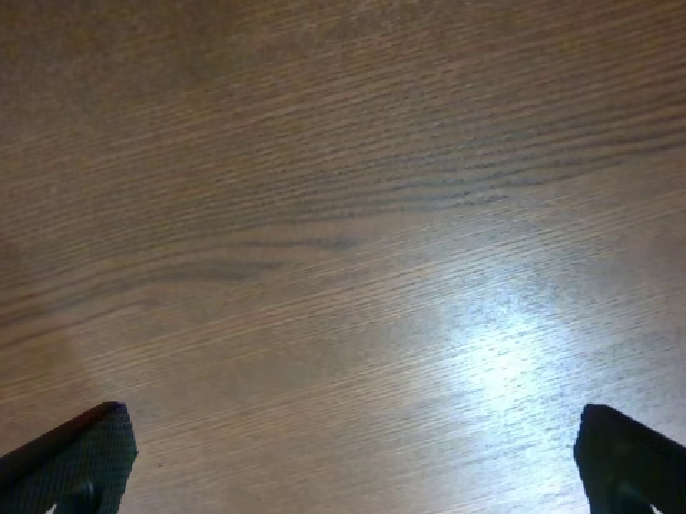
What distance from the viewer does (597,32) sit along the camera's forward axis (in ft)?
0.655

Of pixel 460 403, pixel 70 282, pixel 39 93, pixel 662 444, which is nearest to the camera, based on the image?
pixel 662 444

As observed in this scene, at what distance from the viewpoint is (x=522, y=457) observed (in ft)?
0.899

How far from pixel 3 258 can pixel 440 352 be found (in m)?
0.212

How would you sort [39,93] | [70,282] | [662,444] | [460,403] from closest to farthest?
[662,444]
[39,93]
[70,282]
[460,403]

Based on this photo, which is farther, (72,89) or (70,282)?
(70,282)

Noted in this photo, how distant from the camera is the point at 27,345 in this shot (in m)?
0.221

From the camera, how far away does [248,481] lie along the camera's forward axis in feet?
0.853

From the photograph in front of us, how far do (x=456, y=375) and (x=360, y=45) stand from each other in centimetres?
17.2

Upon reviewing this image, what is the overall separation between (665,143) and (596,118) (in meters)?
0.040

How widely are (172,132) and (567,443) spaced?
10.82 inches

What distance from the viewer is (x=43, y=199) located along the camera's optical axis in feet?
0.655

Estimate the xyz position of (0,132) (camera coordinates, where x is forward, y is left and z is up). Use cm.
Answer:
(18.9, 13.9, 5.1)

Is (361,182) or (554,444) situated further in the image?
(554,444)

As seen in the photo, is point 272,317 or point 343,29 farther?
point 272,317

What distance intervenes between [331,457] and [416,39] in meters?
0.217

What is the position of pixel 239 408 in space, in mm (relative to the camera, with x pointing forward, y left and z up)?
(244, 54, -80)

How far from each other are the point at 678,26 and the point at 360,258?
17.6 cm

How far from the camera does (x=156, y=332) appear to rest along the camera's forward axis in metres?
0.225

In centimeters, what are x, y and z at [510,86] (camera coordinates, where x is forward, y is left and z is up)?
(20.4, -7.4, 7.5)

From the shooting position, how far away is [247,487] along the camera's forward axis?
10.29 inches

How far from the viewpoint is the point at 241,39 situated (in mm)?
187

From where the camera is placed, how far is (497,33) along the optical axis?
196mm
